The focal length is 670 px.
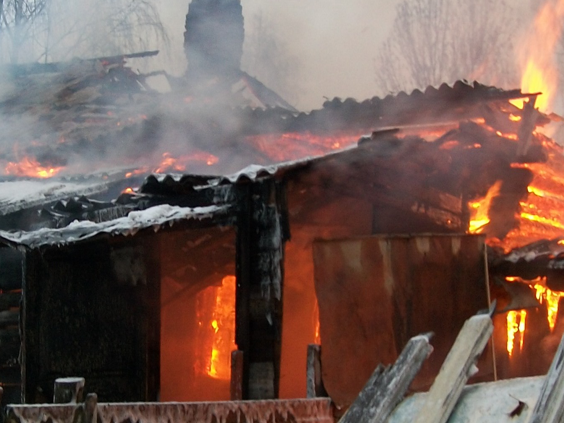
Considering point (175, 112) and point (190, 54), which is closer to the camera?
point (175, 112)

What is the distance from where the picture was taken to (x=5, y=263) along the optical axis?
418 inches

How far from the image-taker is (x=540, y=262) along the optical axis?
9.32 m

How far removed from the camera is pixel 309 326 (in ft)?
36.8

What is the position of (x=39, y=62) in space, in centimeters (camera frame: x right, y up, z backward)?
(-778, 479, -2093)

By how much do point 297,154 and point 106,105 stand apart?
630cm

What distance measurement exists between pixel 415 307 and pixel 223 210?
2.73m

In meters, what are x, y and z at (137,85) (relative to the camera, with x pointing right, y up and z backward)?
(-4.39, 3.79, -19.99)

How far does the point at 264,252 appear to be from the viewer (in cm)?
855

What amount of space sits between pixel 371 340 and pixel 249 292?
1.63 metres

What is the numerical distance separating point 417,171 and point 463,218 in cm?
157

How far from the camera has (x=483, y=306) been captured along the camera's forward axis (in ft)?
29.3

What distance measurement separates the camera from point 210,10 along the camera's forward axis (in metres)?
21.8

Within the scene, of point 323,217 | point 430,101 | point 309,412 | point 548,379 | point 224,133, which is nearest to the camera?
point 548,379

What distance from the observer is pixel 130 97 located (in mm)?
19066

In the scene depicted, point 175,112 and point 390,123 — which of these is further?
point 175,112

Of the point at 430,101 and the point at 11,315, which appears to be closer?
the point at 11,315

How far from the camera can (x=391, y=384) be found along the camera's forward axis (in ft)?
10.9

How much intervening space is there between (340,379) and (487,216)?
508cm

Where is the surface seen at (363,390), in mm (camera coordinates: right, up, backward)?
(397, -879, -3318)

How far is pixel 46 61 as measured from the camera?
21.5 meters

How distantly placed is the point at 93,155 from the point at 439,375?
13.8m

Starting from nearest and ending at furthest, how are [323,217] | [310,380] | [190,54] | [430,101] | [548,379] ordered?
[548,379]
[310,380]
[323,217]
[430,101]
[190,54]
